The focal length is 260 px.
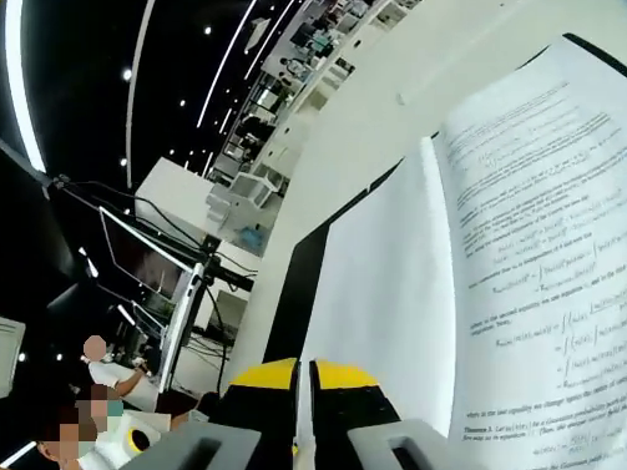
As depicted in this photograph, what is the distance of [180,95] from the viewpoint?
143.67 inches

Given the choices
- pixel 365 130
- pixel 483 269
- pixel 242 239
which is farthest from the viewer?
pixel 242 239

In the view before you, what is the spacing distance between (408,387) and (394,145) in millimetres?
273

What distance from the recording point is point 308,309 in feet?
0.98

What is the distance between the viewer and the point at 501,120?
0.14 metres

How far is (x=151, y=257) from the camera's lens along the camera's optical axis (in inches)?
18.77

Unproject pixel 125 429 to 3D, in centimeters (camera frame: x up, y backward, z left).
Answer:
(-16.1, -12.9, 15.4)

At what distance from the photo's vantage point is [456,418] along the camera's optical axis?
0.09 meters

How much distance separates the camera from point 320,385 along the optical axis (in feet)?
0.27

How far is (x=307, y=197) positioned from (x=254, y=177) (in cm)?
264.1

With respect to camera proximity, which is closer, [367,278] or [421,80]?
[367,278]

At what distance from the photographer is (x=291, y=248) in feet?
1.54

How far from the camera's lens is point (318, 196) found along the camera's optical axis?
18.62 inches

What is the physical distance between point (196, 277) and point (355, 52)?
2.14 m

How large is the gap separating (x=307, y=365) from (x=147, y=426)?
174 millimetres

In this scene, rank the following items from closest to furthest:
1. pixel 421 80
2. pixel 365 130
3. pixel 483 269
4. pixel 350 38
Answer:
pixel 483 269, pixel 421 80, pixel 365 130, pixel 350 38

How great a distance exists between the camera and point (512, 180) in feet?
0.40

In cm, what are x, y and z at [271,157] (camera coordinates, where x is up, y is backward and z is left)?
(83.7, -272.9, 44.8)

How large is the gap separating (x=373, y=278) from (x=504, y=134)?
0.16m

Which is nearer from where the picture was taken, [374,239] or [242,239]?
[374,239]

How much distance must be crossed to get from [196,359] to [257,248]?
2.25 metres

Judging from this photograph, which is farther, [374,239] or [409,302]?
[374,239]

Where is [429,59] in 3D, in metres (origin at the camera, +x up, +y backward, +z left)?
(0.282, -0.322, -0.189)
